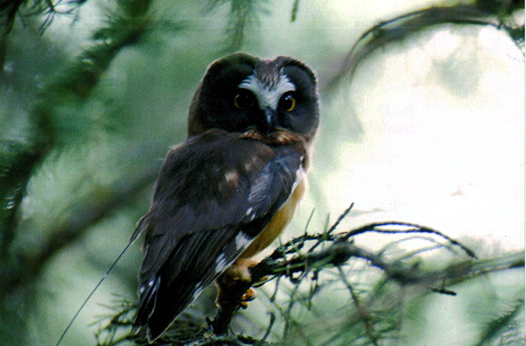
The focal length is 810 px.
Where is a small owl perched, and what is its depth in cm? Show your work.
Pixel: (226, 183)
Endpoints: (148, 339), (290, 58)
Apparent size = √((290 - 148)² + (339 - 58)²) = 315 px
Real size ≈ 18.0 cm
Distance = focal length · real size / apparent size = 810 · 18.0 / 315 = 46.3 cm
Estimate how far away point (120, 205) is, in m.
0.541
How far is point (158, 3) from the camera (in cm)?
51.7
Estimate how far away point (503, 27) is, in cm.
51.3
